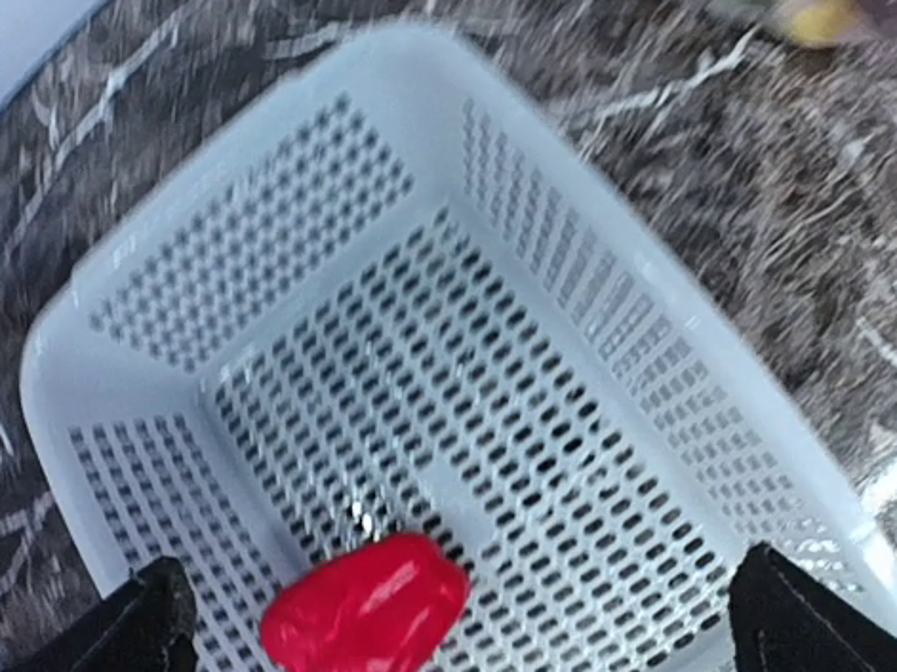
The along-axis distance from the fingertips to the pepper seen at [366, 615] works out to 3.8 in.
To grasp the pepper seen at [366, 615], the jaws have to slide left.
